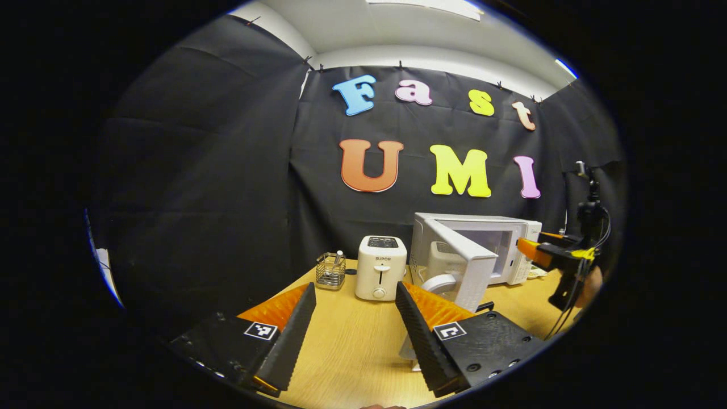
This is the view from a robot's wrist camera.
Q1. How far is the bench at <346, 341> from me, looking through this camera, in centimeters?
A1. 24.8 cm.

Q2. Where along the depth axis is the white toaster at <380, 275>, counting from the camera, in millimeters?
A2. 409 mm.

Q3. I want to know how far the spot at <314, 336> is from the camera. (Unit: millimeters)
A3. 253 mm.

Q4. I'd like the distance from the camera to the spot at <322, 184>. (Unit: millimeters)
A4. 848 mm.

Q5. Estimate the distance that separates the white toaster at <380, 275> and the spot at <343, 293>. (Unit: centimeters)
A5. 13.9 cm.

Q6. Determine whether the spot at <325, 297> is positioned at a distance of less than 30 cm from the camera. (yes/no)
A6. No.

